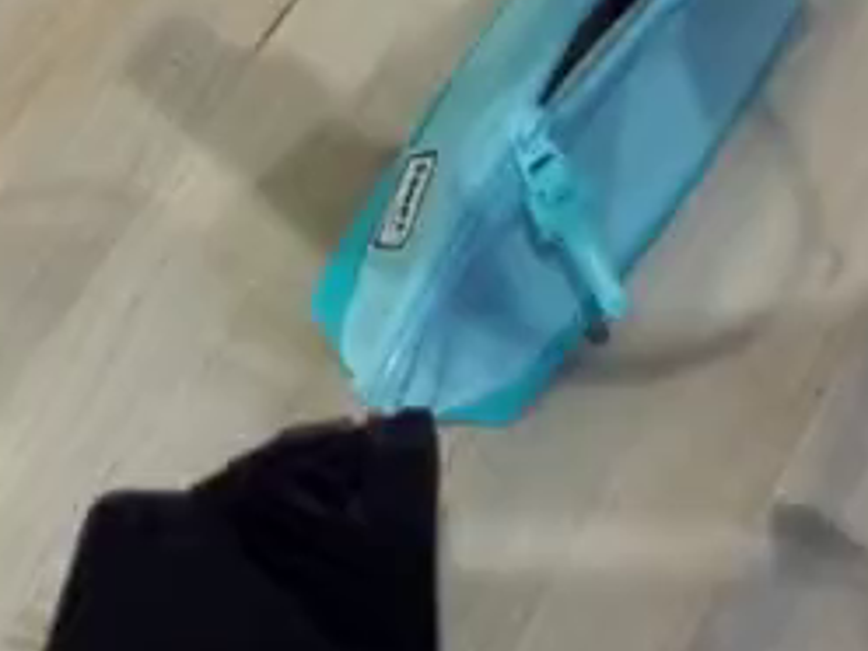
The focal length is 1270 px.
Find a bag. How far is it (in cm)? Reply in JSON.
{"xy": [586, 106], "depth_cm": 34.2}
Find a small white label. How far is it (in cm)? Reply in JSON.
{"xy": [407, 197], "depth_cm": 37.9}
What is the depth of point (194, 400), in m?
0.417
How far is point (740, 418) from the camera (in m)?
0.413
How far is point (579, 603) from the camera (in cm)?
39.8
